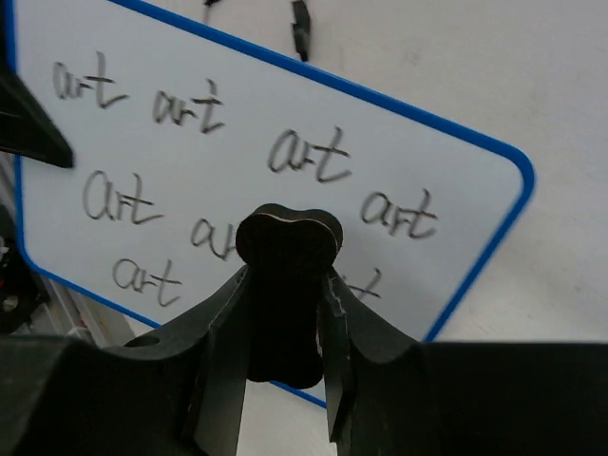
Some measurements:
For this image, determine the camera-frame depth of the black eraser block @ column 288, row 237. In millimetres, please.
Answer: Approximately 132 mm
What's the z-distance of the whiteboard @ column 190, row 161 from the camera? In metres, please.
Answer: Approximately 0.219 m
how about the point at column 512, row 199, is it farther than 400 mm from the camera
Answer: No
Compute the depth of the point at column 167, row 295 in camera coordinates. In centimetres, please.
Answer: Approximately 26.5 cm
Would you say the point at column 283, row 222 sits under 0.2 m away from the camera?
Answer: Yes
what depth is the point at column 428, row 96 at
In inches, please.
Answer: Approximately 14.1 in
